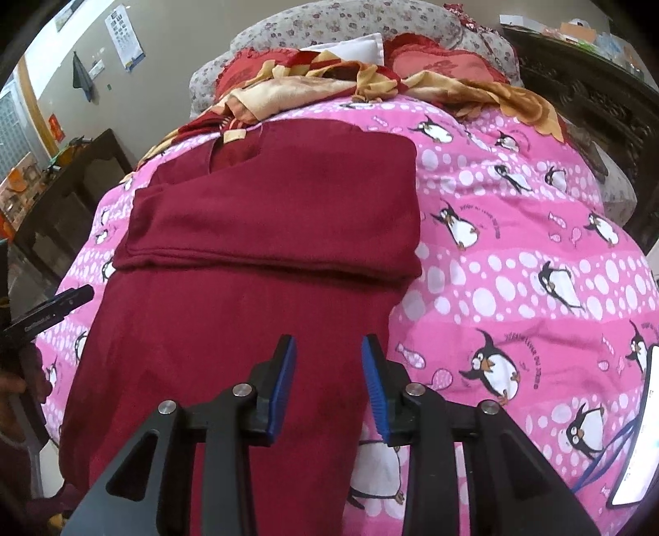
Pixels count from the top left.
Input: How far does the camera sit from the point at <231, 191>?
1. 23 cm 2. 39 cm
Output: 1
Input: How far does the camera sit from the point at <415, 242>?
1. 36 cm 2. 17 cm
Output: 2
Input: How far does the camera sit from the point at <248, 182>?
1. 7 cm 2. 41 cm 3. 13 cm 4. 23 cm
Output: 4
